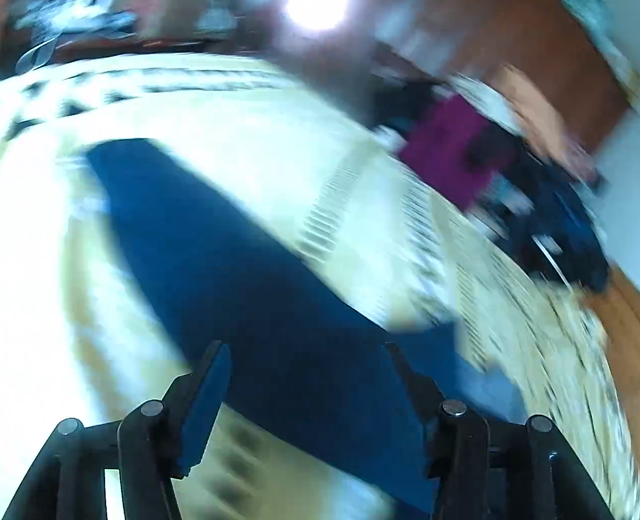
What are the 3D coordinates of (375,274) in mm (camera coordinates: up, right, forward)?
(-19, 72, 396)

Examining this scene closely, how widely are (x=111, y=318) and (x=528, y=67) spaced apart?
2.309 meters

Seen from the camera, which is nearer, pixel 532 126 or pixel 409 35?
pixel 532 126

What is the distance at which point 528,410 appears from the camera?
460 mm

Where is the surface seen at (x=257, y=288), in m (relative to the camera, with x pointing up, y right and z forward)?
(-0.024, -0.051, 0.253)

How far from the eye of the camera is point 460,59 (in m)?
1.490

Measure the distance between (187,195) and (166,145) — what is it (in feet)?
0.269

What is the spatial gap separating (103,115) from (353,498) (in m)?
0.427

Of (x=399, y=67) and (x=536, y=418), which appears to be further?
(x=399, y=67)

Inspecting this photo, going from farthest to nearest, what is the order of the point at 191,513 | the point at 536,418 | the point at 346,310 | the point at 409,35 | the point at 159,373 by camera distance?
the point at 409,35
the point at 346,310
the point at 159,373
the point at 191,513
the point at 536,418

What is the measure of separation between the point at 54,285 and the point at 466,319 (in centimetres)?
56.8

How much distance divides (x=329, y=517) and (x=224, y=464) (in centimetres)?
7.9

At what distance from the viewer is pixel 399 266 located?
0.460 meters

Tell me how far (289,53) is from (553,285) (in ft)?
7.247

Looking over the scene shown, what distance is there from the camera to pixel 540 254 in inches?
49.93

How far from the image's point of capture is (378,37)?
5.008 feet

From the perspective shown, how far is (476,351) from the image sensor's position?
0.455 metres

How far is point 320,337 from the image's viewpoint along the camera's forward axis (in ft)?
0.860

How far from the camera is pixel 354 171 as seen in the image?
628 millimetres

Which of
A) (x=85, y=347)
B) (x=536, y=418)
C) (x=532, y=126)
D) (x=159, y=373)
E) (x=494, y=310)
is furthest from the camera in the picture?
(x=532, y=126)

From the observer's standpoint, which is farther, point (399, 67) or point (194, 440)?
point (399, 67)

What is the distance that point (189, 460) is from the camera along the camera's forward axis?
0.201 feet

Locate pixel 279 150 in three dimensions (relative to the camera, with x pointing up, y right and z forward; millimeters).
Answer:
(171, -62, 463)
